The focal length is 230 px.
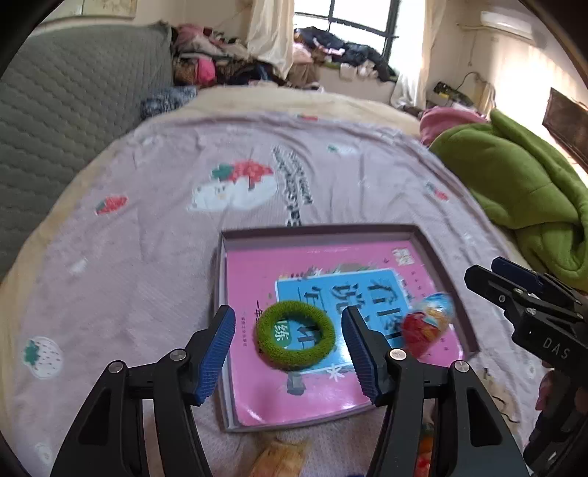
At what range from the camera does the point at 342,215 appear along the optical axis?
1.203 ft

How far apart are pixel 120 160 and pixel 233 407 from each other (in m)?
0.585

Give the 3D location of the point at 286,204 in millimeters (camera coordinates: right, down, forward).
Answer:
(-7, -76, 364)

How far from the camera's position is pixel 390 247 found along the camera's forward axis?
1.066 ft

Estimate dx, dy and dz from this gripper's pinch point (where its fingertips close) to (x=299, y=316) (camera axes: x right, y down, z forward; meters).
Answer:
(0.010, 0.037, 0.114)

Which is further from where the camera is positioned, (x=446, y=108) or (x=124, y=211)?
(x=446, y=108)

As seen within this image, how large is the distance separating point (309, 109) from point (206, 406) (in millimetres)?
1019

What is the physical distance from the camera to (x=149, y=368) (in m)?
0.067

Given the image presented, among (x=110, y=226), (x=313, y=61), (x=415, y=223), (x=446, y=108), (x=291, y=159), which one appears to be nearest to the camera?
(x=110, y=226)

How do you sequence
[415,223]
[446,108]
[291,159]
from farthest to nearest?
[446,108] > [291,159] > [415,223]

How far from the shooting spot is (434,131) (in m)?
0.589

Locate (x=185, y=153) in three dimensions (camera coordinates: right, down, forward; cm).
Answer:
(-23.9, -22.3, 44.0)

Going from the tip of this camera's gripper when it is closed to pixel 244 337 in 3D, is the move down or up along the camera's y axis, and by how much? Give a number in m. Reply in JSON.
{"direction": "down", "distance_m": 0.055}

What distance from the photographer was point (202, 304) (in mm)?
237

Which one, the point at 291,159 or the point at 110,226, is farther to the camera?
the point at 291,159

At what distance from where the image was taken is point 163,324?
21.1cm

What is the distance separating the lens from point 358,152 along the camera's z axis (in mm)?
523

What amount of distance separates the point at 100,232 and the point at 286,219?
0.317m

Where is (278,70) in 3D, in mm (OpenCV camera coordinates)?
(-110, -1638, 1565)

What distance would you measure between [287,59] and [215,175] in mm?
2087

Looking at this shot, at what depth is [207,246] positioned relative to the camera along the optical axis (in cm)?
29.1

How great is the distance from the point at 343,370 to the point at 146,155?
1.911 feet

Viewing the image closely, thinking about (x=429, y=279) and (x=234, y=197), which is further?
(x=234, y=197)

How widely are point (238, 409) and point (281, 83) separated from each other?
218.1 cm

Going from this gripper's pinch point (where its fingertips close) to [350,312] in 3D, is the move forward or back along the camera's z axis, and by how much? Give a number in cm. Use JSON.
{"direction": "back", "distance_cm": 2.3}

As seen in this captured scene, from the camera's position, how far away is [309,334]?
0.763 feet

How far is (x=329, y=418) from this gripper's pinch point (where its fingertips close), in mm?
118
